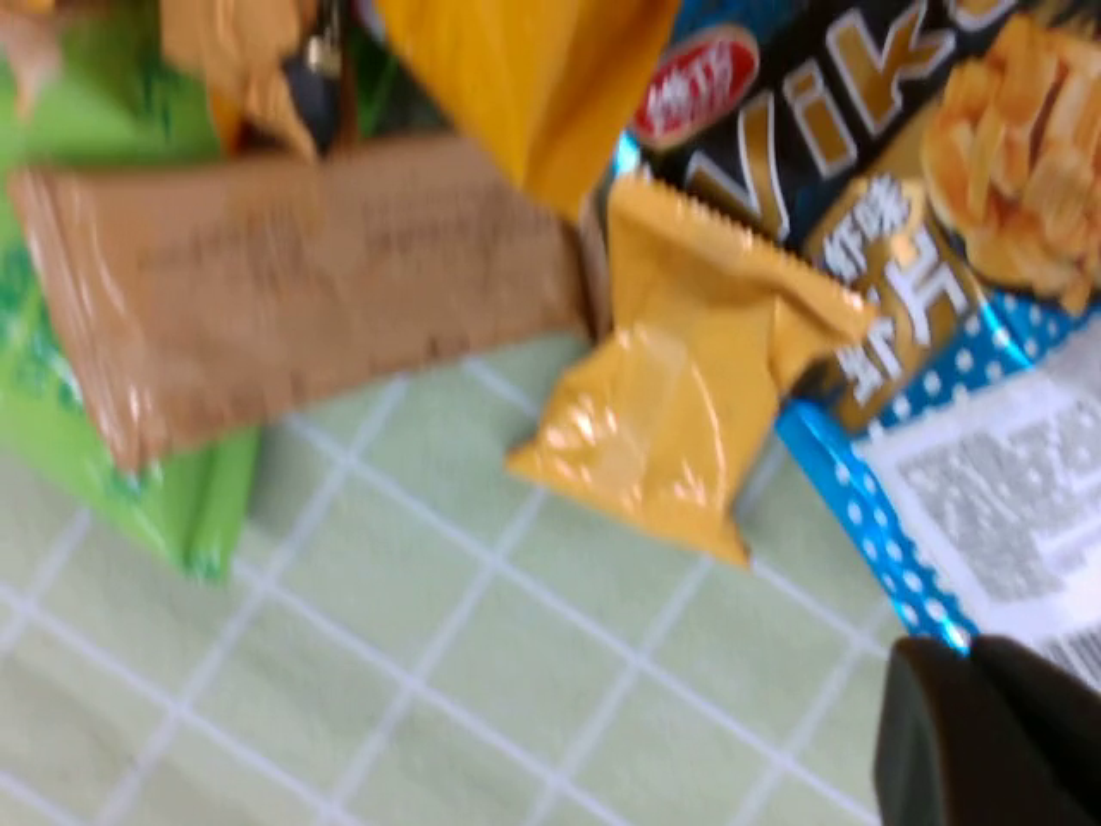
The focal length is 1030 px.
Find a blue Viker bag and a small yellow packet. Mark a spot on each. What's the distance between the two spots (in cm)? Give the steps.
Blue Viker bag: at (809, 104), depth ≈ 26.4 cm
Small yellow packet: at (688, 403), depth ≈ 26.3 cm
Offset in the image plane ≈ 8.2 cm
Depth offset = 26.4 - 26.3 = 0.1 cm
Total distance = sqrt(offset in the image plane^2 + depth offset^2) = sqrt(8.2^2 + 0.1^2) = 8.2 cm
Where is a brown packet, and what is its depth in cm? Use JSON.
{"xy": [308, 276], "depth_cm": 24.0}
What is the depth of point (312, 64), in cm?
21.2
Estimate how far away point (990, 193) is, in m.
0.252
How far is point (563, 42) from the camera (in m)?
0.188
